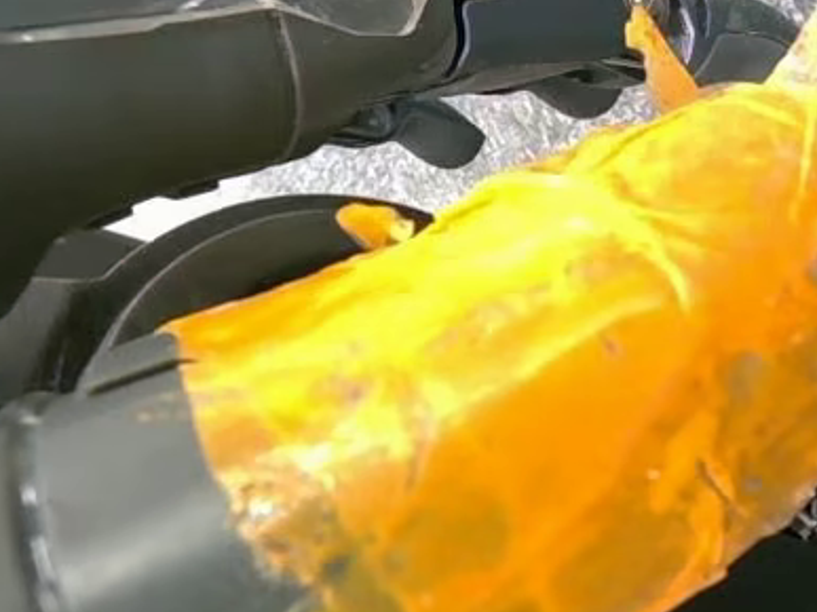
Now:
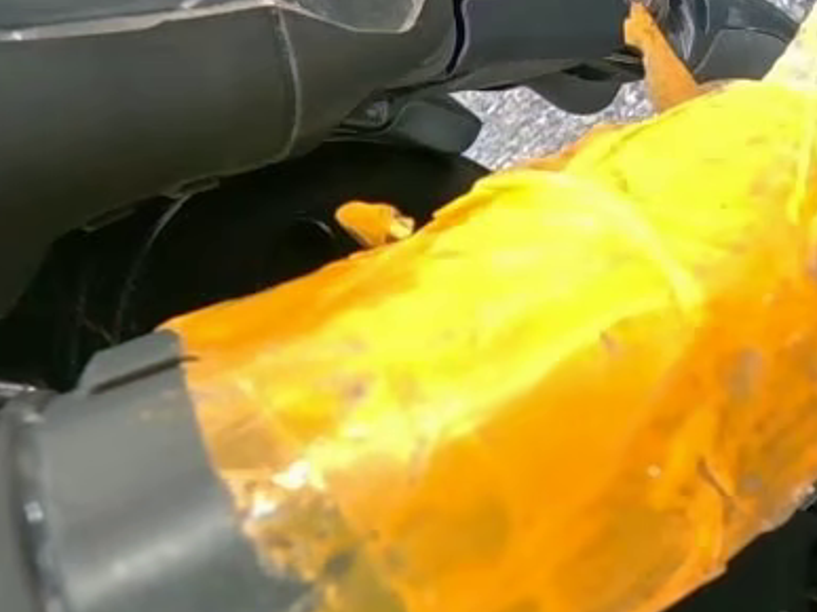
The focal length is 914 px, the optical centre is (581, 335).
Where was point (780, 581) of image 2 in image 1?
out of view
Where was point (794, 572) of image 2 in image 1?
out of view
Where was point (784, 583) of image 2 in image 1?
out of view
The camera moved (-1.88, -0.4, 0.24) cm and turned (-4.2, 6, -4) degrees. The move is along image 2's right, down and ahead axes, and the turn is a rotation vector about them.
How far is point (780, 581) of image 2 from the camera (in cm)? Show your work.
Match in image 1: out of view, so can't triangulate
Estimated depth ≈ 21.0 cm
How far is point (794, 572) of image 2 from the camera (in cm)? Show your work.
Match in image 1: out of view, so can't triangulate
Estimated depth ≈ 21.4 cm
